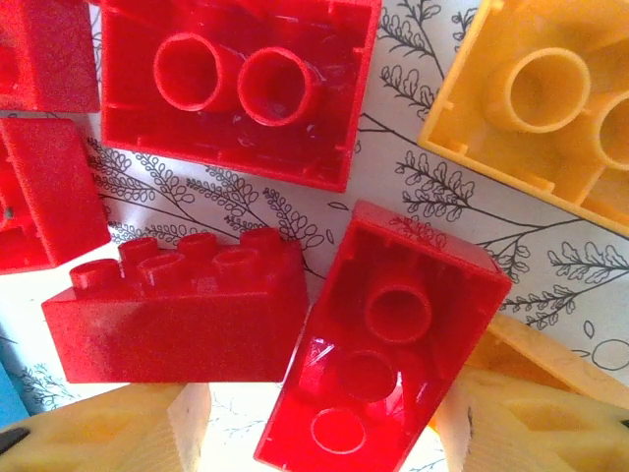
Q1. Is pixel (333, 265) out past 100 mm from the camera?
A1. No

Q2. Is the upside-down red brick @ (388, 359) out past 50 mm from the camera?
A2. Yes

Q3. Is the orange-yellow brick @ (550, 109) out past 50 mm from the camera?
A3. Yes

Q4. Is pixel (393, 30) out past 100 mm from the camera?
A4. No

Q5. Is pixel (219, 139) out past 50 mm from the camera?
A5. Yes

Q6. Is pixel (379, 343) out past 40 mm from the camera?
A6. Yes

